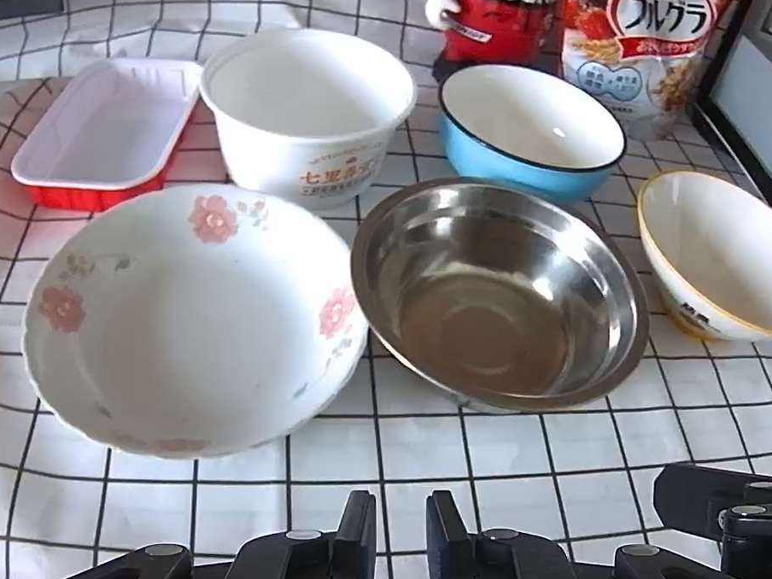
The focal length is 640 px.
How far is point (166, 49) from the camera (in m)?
0.50
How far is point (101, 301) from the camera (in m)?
0.35
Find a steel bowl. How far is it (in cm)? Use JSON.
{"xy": [498, 306], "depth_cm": 40.7}
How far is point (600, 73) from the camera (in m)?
0.51
